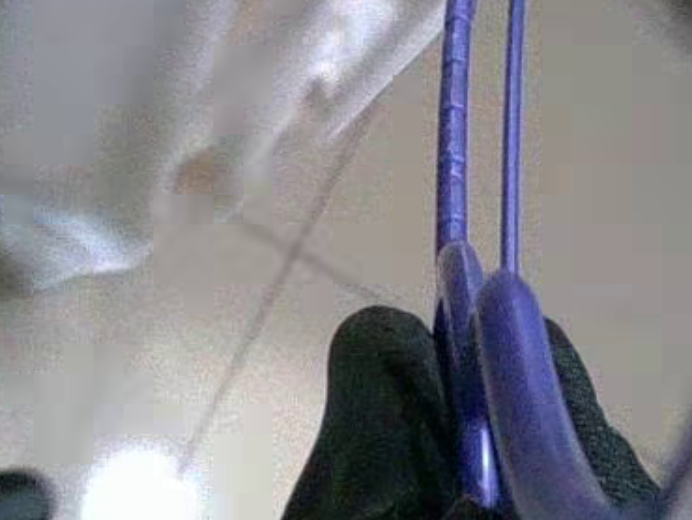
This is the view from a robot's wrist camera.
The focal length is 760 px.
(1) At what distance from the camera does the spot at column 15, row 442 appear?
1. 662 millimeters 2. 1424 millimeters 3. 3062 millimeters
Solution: 1
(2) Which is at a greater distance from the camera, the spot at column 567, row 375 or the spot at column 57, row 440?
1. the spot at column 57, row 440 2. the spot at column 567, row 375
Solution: 1
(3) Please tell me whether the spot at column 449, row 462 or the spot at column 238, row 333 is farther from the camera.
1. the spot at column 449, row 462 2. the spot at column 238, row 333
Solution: 2
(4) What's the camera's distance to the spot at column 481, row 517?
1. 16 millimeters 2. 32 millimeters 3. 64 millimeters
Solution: 3
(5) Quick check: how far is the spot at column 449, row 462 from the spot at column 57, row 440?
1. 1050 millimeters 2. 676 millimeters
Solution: 2
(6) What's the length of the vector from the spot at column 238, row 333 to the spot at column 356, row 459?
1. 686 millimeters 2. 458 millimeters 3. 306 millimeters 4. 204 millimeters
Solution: 1
